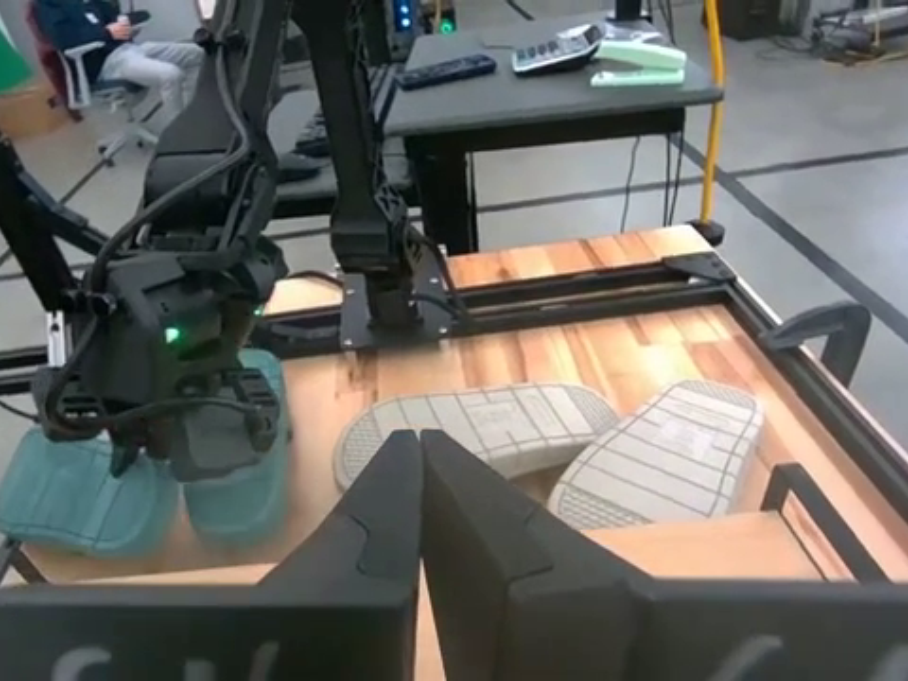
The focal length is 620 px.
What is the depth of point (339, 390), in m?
0.658
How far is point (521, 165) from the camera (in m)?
3.139
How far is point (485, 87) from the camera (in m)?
0.960
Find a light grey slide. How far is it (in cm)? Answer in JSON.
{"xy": [659, 471], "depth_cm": 43.7}
